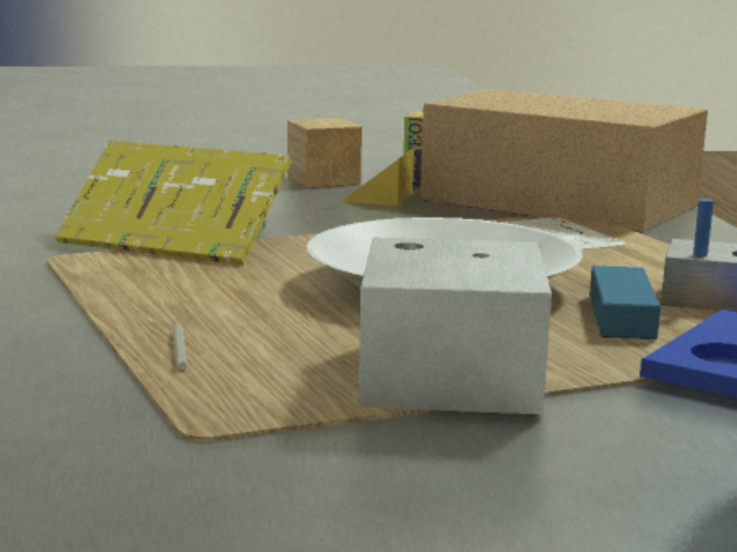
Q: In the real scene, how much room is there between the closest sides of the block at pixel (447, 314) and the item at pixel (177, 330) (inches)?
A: 3
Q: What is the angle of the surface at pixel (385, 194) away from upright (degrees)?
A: 0
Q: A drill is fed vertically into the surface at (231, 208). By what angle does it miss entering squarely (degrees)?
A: 36
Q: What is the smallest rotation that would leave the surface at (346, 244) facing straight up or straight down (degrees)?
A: 33
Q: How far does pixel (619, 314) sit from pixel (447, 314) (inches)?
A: 6
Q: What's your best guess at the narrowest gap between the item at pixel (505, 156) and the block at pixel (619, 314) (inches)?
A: 7
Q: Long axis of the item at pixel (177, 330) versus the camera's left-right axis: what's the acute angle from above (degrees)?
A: 80
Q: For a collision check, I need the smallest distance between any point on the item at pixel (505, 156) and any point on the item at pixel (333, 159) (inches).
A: 3
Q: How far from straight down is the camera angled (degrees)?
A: 75
